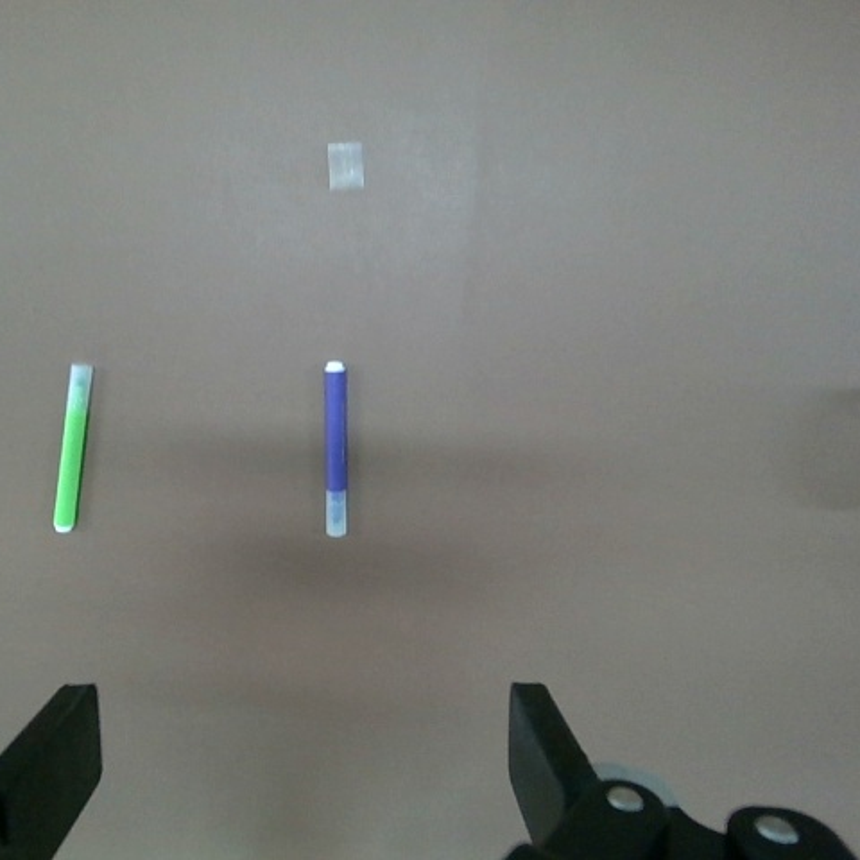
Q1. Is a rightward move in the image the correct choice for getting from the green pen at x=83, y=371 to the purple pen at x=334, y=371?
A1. yes

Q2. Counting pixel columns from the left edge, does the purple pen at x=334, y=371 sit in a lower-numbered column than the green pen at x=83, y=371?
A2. no

